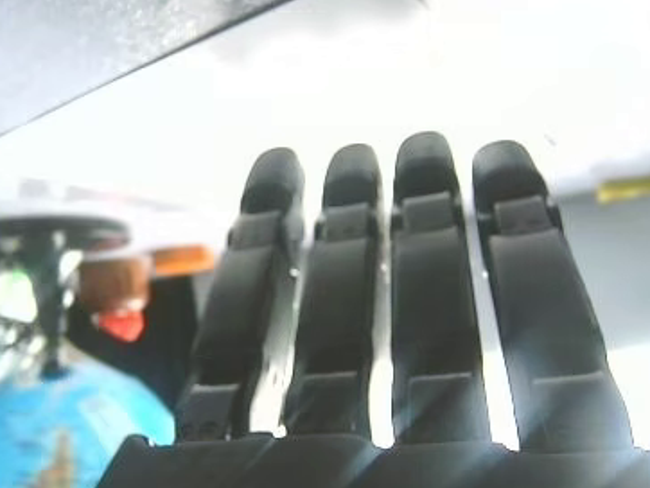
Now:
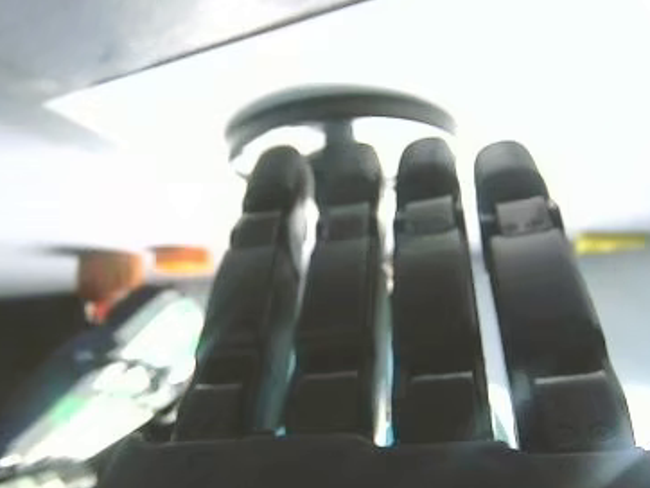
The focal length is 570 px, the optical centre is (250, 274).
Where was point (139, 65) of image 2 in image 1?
[25, 116]
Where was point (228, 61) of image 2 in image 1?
[119, 98]
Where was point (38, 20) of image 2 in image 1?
out of view
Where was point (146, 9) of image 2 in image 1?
out of view
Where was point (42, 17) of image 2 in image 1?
out of view
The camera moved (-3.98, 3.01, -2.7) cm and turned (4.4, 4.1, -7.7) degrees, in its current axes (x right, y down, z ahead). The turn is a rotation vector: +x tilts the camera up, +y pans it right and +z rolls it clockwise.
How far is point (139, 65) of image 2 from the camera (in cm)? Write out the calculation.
Match in image 1: (25, 116)
Lens distortion: small
Corrected for the turn = (25, 116) rotated by (-4.4, -4.1, 7.7) degrees = (3, 127)
Disparity in x = 3 − 139 = -136 px
Pixels from centre = 3 − 250 = -247 px
Depth = (focal length × move right − pixels from centre × move ahead) ÷ disparity = (570 × (-3.98) − (-247) × (-2.7)) ÷ (-136) = (-2268.6 − 666.9) ÷ (-136) = -2935.5 ÷ (-136) = 21.6 cm
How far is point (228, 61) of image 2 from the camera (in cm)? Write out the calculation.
Match in image 1: (119, 98)
Lens distortion: small
Corrected for the turn = (119, 98) rotated by (-4.4, -4.1, 7.7) degrees = (101, 124)
Disparity in x = 101 − 228 = -127 px
Pixels from centre = 101 − 250 = -149 px
Depth = (focal length × move right − pixels from centre × move ahead) ÷ disparity = (570 × (-3.98) − (-149) × (-2.7)) ÷ (-127) = (-2268.6 − 402.3) ÷ (-127) = -2670.9 ÷ (-127) = 21.0 cm
